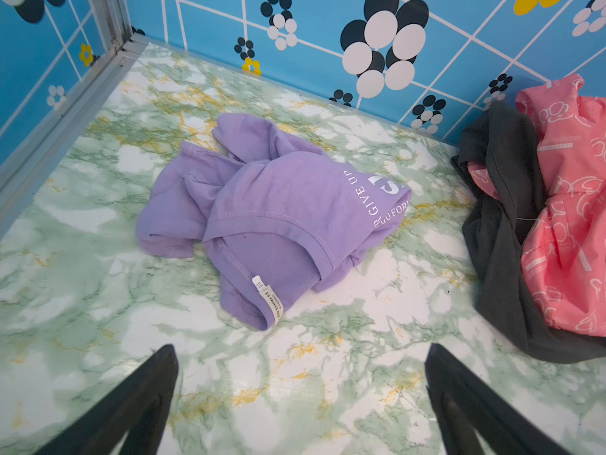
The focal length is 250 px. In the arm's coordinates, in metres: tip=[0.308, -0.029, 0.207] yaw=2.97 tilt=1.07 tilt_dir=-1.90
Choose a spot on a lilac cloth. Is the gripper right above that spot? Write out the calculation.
Lilac cloth: pixel (288, 215)
Where the gripper would land: (238, 381)
Gap right in the image ~ 0.034 m
Gap up in the image ~ 0.155 m
Image right, in the arm's axes = (cos(yaw), sin(yaw)) = (cos(2.97), sin(2.97)) = (-0.985, 0.171)
Image up, in the arm's axes = (-sin(yaw), cos(yaw)) = (-0.171, -0.985)
Move = gap right * image right + gap up * image up = 0.034 * (-0.985, 0.171) + 0.155 * (-0.171, -0.985) = (-0.060, -0.147) m
Goal = tip + move = (0.308, -0.029) + (-0.060, -0.147) = (0.248, -0.176) m
Length of the move = sqrt((-0.060)**2 + (-0.147)**2) = 0.159 m
Lined up (within 0.02 m)? 0.159 >= 0.02, so no
